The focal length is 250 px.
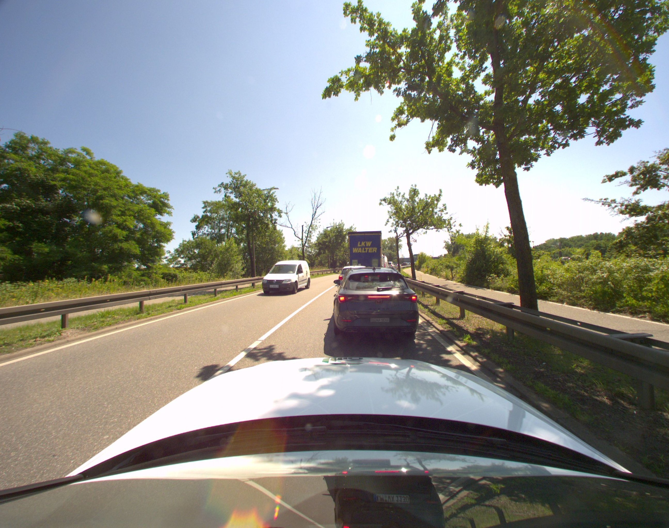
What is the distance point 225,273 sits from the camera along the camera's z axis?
25.7 meters

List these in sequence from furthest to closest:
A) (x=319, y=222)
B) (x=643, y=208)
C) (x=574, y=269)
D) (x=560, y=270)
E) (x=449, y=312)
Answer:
(x=319, y=222) → (x=643, y=208) → (x=560, y=270) → (x=574, y=269) → (x=449, y=312)

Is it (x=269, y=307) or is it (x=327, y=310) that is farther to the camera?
(x=269, y=307)

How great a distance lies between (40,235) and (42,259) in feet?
7.48

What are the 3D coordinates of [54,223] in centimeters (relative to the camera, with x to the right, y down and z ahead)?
(-1923, -262, 1691)

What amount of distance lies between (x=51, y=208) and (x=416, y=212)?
82.3ft

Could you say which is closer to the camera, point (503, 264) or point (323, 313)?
point (323, 313)

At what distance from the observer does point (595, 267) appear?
7.02 metres

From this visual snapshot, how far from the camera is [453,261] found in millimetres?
22168

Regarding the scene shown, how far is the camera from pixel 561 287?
8.26 meters

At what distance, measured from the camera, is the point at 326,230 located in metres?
38.9

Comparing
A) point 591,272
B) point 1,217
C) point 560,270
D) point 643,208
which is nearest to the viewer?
point 591,272

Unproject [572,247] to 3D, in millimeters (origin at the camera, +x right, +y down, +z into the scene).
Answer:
(8957, -578, 9630)

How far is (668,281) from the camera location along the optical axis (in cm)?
537

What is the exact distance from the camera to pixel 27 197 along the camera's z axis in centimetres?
1766

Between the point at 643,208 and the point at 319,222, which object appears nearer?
the point at 643,208

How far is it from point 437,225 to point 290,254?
27609 millimetres

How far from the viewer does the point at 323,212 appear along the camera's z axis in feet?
93.6

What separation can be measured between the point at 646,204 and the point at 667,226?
1.25m

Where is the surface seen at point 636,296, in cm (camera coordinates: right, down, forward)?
(717, 81, 604)

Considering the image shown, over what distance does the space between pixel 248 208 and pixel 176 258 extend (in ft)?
72.4

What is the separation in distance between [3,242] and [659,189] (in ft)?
112

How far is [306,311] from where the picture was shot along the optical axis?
26.5 ft
